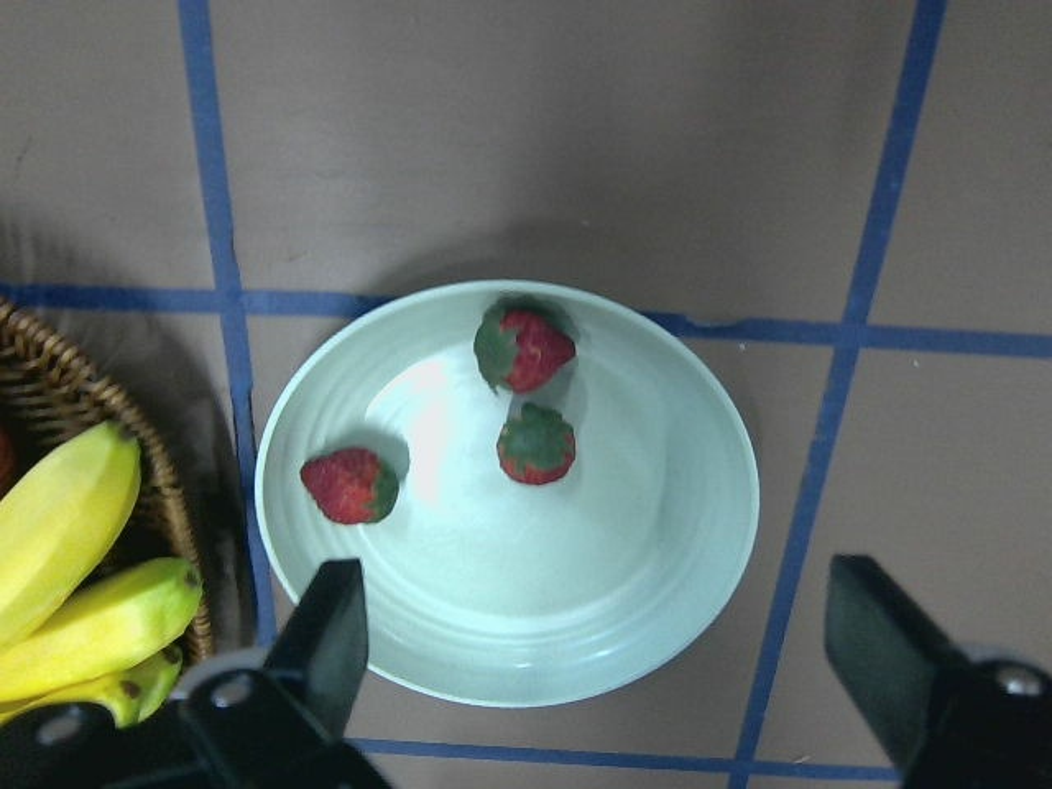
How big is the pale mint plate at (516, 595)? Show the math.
True size ≈ 19.4 cm
Edges: (255, 493), (756, 493)
Apparent size = 756 - 255 = 501 px
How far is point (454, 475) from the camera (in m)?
0.319
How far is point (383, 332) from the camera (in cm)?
27.8
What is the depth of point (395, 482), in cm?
30.6
